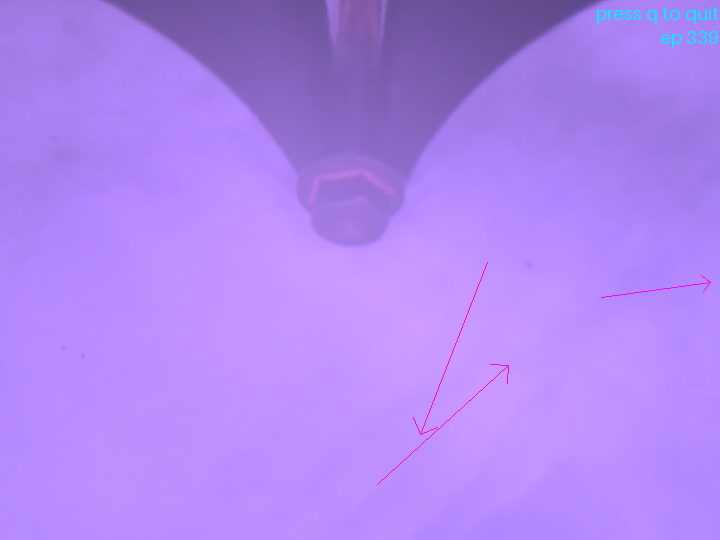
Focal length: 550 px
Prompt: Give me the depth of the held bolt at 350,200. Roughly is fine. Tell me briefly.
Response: I'd estimate 10 centimetres.

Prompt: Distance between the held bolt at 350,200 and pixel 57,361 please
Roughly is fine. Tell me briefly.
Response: Straight line: 7 centimetres.

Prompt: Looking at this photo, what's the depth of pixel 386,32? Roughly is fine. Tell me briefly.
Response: About 10 centimetres from the camera.

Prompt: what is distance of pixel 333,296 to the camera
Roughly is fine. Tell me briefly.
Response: It's roughly 11 centimetres from the lens.

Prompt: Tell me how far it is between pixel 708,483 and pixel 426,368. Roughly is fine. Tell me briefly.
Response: About 5 centimetres.

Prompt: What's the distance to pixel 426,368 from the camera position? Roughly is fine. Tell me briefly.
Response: I'd say 11 centimetres.

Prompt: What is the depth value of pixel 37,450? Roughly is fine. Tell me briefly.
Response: Roughly 11 centimetres from the viewpoint.

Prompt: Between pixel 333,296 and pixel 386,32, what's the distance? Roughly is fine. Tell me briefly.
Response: Close to 5 centimetres.

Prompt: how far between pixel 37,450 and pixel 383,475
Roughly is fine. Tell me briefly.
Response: Roughly 7 centimetres in a straight line.

